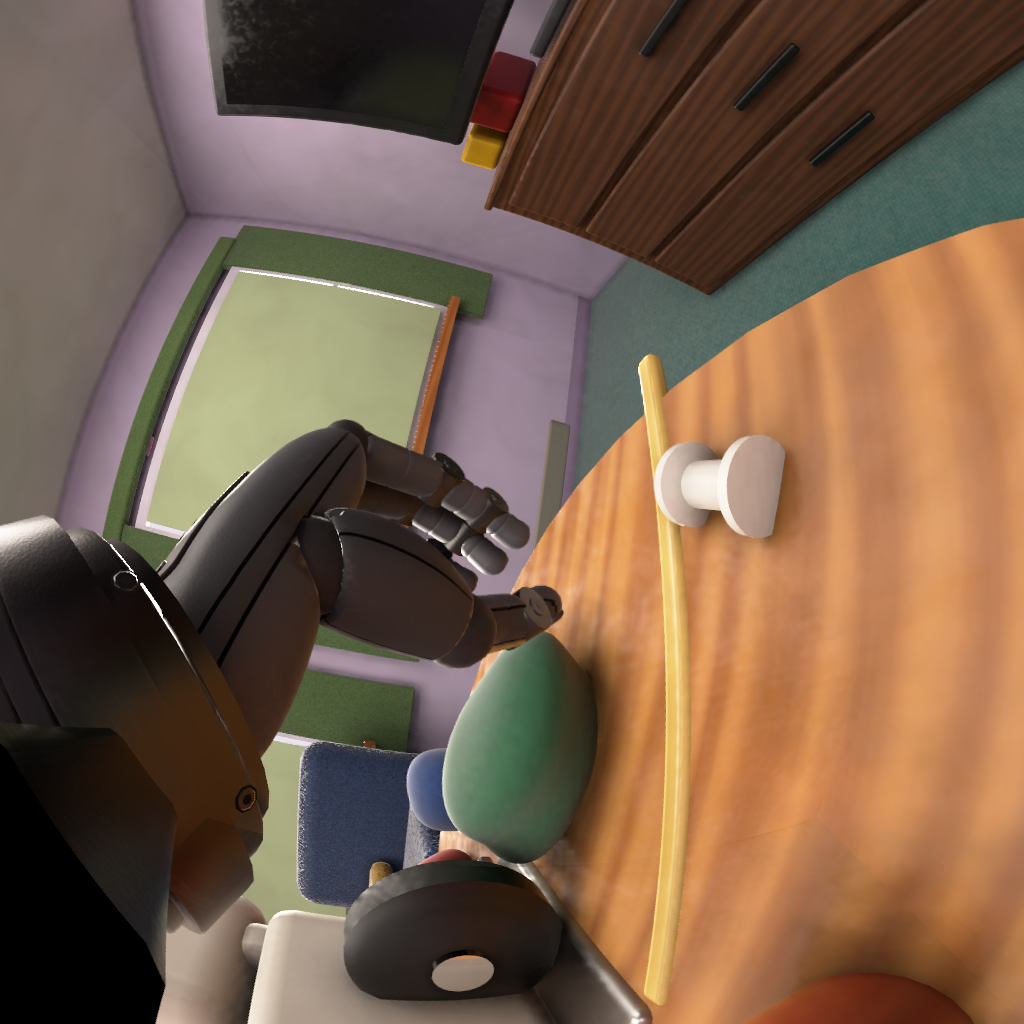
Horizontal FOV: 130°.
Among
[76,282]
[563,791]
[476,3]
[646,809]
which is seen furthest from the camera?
[76,282]

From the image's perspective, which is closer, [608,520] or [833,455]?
[833,455]

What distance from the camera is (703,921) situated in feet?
0.438

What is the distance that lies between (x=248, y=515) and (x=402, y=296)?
96.52 inches

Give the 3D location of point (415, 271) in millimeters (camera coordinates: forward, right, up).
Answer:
(2204, -530, 1321)

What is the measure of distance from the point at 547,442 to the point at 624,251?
1177 mm

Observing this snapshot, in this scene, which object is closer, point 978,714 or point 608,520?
point 978,714

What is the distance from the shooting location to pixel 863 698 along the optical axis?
0.113m

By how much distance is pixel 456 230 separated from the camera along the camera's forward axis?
2.151 metres

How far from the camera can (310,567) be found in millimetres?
73

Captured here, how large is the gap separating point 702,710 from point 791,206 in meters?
1.386

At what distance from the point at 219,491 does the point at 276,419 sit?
42.4cm

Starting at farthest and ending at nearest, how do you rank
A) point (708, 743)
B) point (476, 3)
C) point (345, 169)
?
point (345, 169) > point (476, 3) > point (708, 743)

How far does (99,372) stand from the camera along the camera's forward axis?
5.302 feet

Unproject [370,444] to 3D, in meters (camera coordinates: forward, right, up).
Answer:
(0.120, -0.039, 0.019)

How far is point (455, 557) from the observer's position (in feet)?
6.902

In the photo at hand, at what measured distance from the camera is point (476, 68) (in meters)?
0.757

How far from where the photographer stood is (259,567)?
0.205 ft

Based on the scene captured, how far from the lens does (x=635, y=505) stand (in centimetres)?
29.6

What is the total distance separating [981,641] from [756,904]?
5.26 inches

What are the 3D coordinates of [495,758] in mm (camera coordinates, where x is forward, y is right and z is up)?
(241, -10, -147)

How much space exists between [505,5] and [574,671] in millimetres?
1306

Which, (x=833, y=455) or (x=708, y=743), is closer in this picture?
(x=833, y=455)
